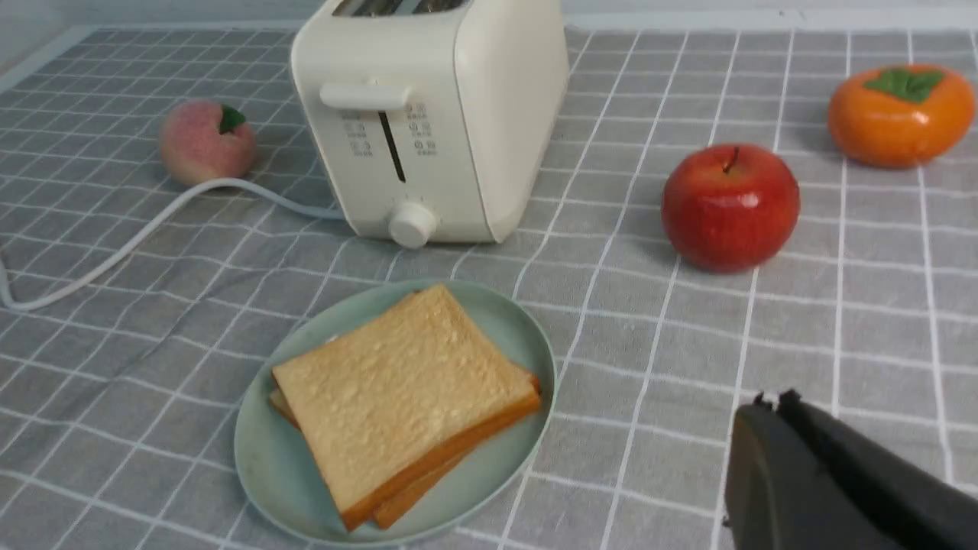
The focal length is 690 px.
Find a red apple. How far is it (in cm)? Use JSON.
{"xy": [731, 197], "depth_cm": 39.9}
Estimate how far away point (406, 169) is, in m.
0.44
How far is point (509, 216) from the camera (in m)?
0.47
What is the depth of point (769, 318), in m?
0.41
